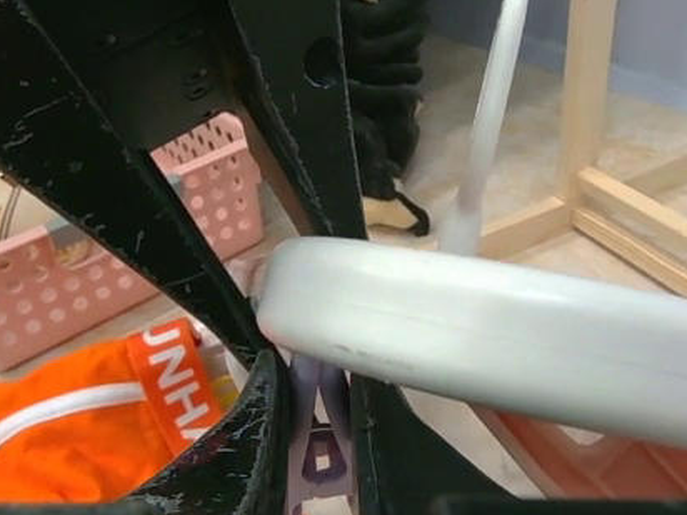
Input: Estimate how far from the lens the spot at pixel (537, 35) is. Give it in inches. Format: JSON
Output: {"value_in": 28.1}
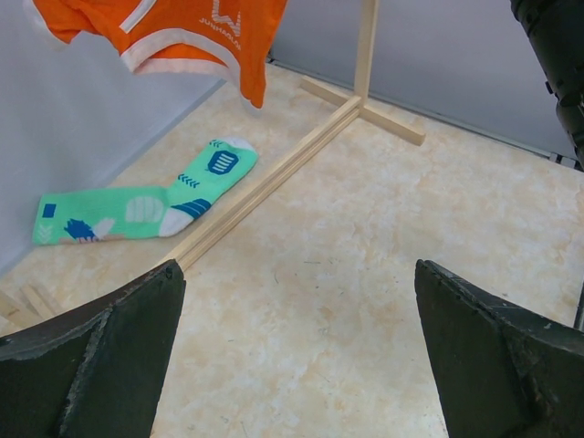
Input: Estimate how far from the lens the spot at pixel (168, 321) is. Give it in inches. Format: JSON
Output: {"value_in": 5.2}
